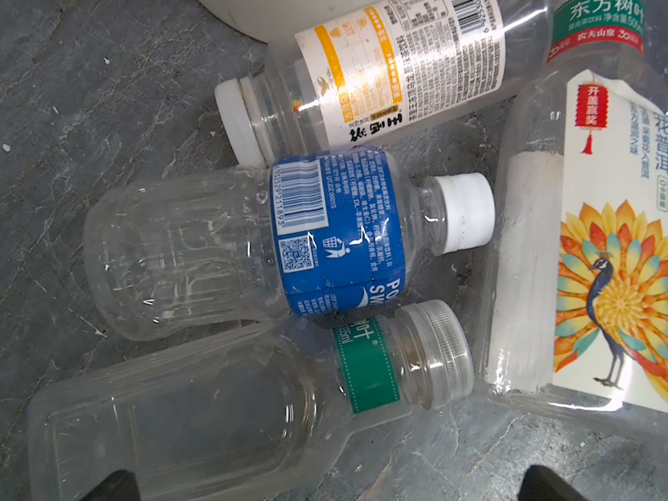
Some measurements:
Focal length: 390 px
Approaching the white-capped bottle seen at (438, 51) to sweep it over to the sunflower-label bottle seen at (573, 355): come at it from the left or right, in camera terms?
left

To slide the sunflower-label bottle seen at (573, 355) horizontally in the image until it touches the white-capped bottle seen at (438, 51), which way does the sunflower-label bottle seen at (573, 355) move, right or left?
left

If the photo were read like a map with north at the top, which of the sunflower-label bottle seen at (573, 355) or the white-capped bottle seen at (438, 51) would be further south?
the sunflower-label bottle

If you pan a magnifier downward starting at the photo's top edge, which of the white-capped bottle seen at (438, 51) or the sunflower-label bottle seen at (573, 355) does it pass over first?
the white-capped bottle

